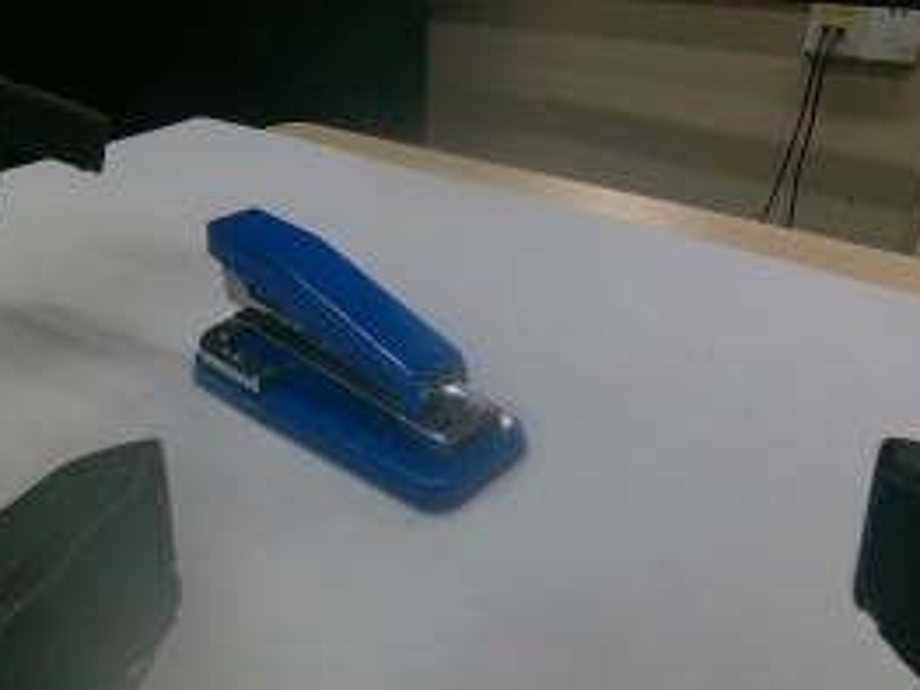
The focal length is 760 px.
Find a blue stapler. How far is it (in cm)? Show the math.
Pixel: (320, 359)
Opposite edges: (308, 443), (390, 296)
Size in pixels = sqrt((390 - 308)**2 + (443 - 296)**2) = 168 px
Physical size ~ 5.6 cm
Depth = focal length * physical size / size in pixels = 760 * 5.6 / 168 = 25.3 cm
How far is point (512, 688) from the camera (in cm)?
18.3
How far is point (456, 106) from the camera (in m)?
1.652
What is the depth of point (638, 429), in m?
0.268
